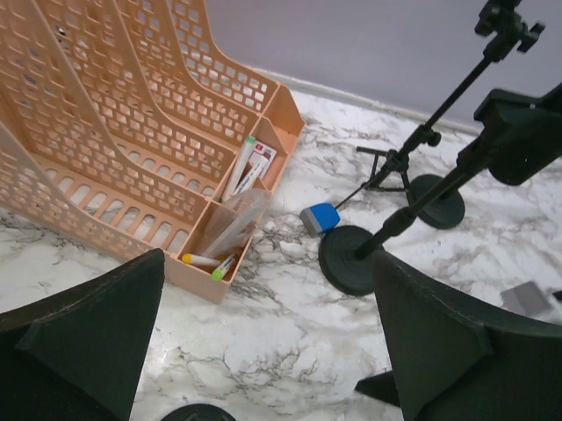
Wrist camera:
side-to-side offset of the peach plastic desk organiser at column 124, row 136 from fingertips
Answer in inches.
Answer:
Around 8.9 inches to the left.
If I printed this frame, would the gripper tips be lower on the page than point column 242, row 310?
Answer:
No.
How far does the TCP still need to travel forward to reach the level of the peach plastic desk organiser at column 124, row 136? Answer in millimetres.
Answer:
Close to 327 millimetres.
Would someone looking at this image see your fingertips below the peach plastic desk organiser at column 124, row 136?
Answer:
Yes.
